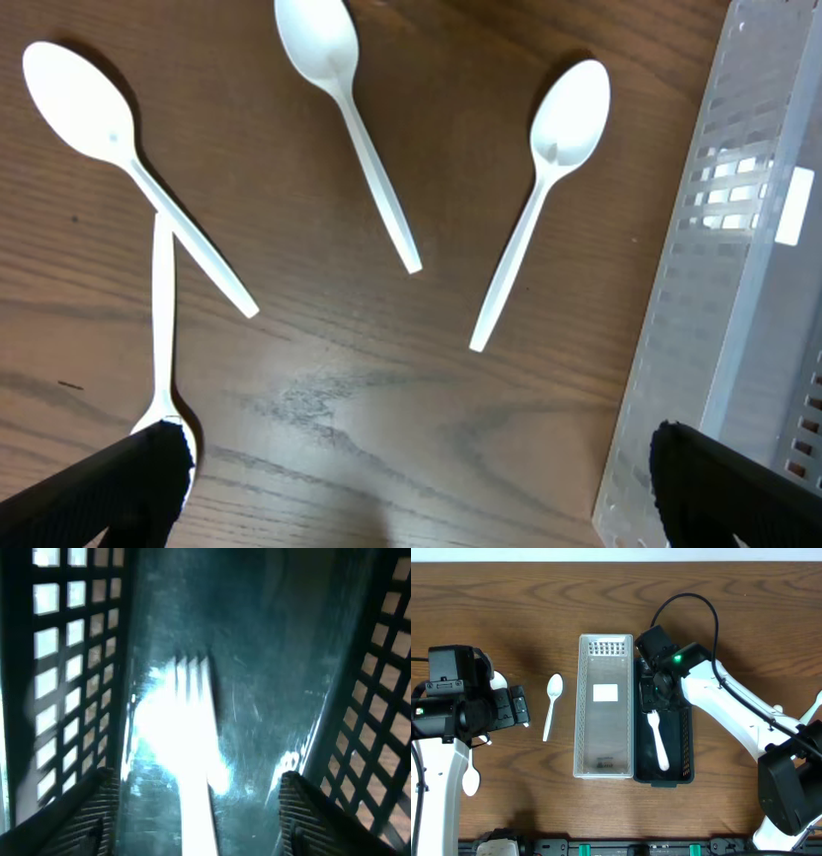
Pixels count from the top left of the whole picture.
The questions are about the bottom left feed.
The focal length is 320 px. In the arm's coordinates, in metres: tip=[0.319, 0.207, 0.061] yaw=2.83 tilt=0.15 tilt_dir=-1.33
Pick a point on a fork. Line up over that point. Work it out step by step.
Fork: at (192, 707)
Spot straight below the gripper: (208, 704)
Gap right in the picture ~ -0.008 m
Gap up in the picture ~ -0.002 m
Picture right, in the arm's axes = (cos(yaw), sin(yaw)) = (cos(2.83), sin(2.83)) = (-0.952, 0.307)
Picture up, in the arm's axes = (-sin(yaw), cos(yaw)) = (-0.307, -0.952)
Move = gap right * picture right + gap up * picture up = -0.008 * (-0.952, 0.307) + (-0.002) * (-0.307, -0.952) = (0.008, -0.001) m
Target = tip + move = (0.319, 0.207) + (0.008, -0.001) = (0.327, 0.206) m
Distance to move = sqrt(0.008**2 + (-0.001)**2) = 0.008 m
Lined up before the move (within 0.02 m)? 0.008 < 0.02, so yes
